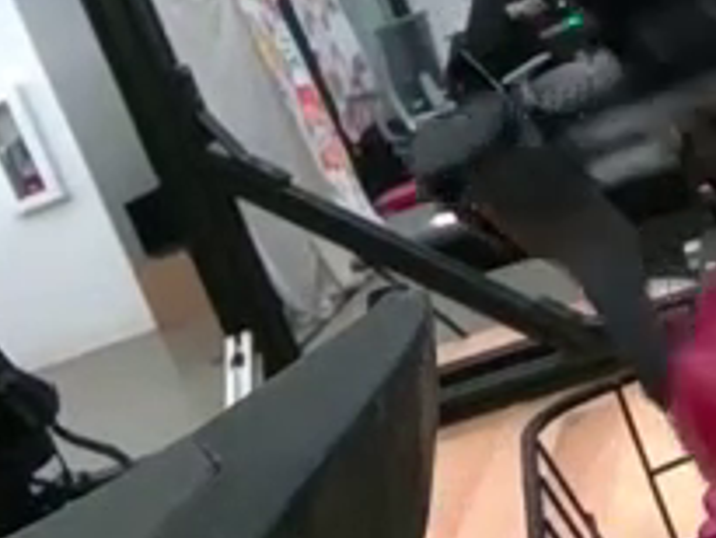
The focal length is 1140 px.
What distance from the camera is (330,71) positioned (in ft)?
19.851

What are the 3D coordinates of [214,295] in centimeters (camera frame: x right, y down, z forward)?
(-9.5, 1.6, 84.1)

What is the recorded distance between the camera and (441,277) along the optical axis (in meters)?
0.799

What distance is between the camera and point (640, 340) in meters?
0.310

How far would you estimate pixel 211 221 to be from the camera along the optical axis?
0.825m

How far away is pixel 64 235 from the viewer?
19.679 feet

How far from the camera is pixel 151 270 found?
19.400 feet

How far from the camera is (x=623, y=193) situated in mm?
324

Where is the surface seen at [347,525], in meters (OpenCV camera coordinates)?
(0.000, 0.017, 0.079)

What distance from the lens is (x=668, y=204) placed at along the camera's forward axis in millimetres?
327

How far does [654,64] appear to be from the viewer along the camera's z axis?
1.010 feet
